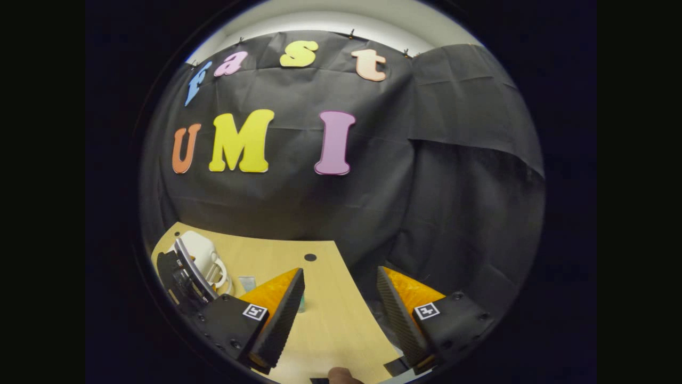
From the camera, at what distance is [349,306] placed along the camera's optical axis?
15.23 inches

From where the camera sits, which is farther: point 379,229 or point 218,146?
point 379,229

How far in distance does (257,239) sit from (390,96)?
1.09m

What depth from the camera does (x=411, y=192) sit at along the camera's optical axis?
0.85 meters

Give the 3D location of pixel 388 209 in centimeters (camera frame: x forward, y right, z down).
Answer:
(86.2, 25.9, 3.1)

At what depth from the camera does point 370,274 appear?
1.01 metres

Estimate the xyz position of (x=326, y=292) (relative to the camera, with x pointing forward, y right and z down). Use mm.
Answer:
(444, -47, 320)

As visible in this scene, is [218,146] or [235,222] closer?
[218,146]

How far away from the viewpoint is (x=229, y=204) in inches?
24.62

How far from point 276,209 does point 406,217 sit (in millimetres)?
700

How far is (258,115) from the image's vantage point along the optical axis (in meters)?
0.52

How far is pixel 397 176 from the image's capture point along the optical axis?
0.82 metres

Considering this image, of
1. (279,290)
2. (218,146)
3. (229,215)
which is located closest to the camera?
(279,290)

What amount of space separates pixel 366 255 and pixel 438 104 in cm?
110.4

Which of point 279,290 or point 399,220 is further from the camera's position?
point 399,220

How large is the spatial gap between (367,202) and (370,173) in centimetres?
17.2

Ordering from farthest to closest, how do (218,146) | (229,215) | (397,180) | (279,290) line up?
1. (397,180)
2. (229,215)
3. (218,146)
4. (279,290)

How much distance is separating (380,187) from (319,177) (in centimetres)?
31.7

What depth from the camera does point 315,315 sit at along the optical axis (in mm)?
339

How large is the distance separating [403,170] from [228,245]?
980 millimetres

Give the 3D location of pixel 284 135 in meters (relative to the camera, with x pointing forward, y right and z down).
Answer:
(0.598, -0.242, -0.335)

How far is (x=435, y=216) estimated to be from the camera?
2.360 ft

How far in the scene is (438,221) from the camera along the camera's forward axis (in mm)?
703
